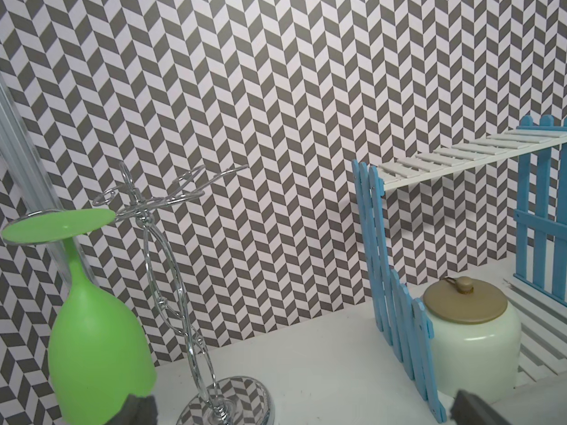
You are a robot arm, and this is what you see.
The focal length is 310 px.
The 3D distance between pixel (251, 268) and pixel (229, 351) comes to 15.3 cm.
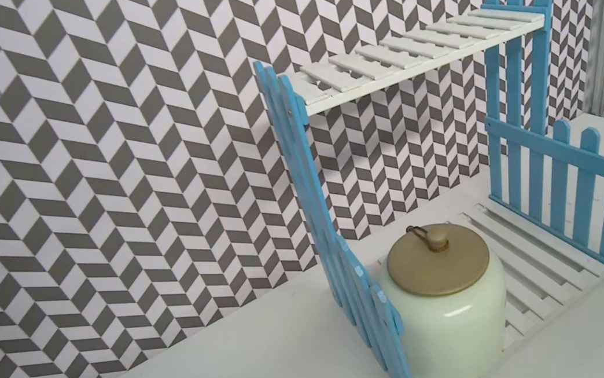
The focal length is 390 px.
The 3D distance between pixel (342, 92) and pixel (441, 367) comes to 25.9 cm.
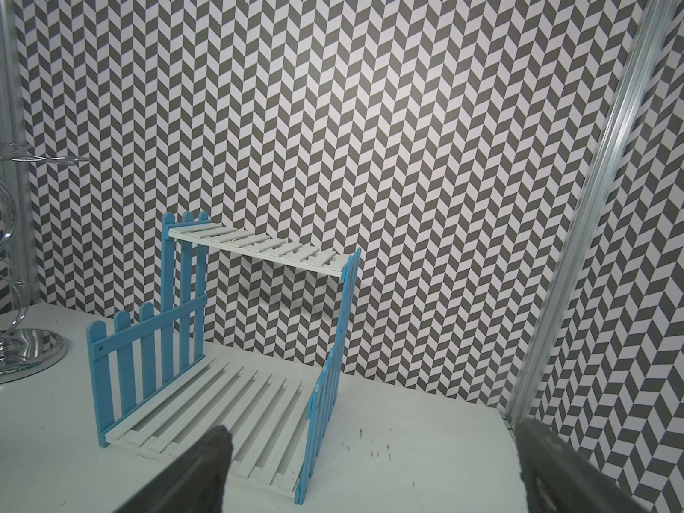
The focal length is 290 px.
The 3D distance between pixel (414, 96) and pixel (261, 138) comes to 31.1 cm.
